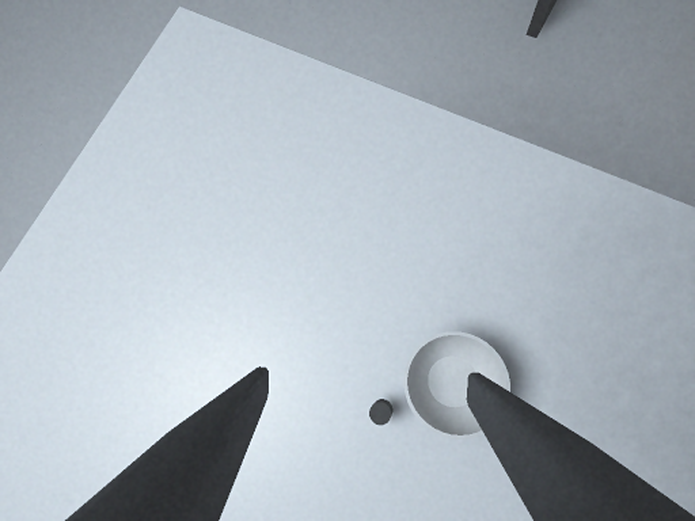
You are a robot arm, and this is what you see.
In terms of distance to the camera, between point (x=281, y=485) and point (x=390, y=3) the larger belongs to point (x=390, y=3).
The actual distance between point (x=65, y=409) and the cap near (x=380, y=411) is close to 327 mm.
Comparing point (x=445, y=79) and point (x=98, y=208), the more distant object is point (x=445, y=79).
Straight-line distance, point (x=132, y=144) to the bowl near (x=447, y=381): 435 mm.
Measured from the camera, the cap near (x=380, y=411) is 343 mm away.
Between point (x=132, y=144) and the bowl near (x=447, y=381), the nearer to the camera turns out to be the bowl near (x=447, y=381).
